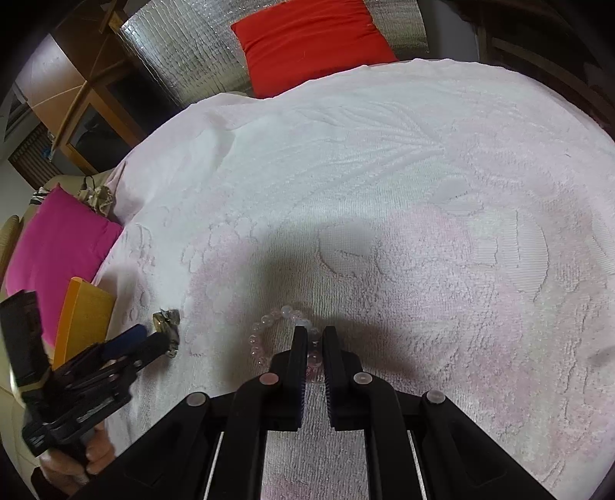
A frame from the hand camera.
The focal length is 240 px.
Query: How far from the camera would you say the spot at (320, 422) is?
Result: 0.105 m
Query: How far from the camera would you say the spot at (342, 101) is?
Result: 0.257 m
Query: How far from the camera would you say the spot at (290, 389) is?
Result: 0.076 m
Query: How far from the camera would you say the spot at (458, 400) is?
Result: 0.084 m
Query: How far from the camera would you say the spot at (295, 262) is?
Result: 0.154 m
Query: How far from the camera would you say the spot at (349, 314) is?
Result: 0.126 m
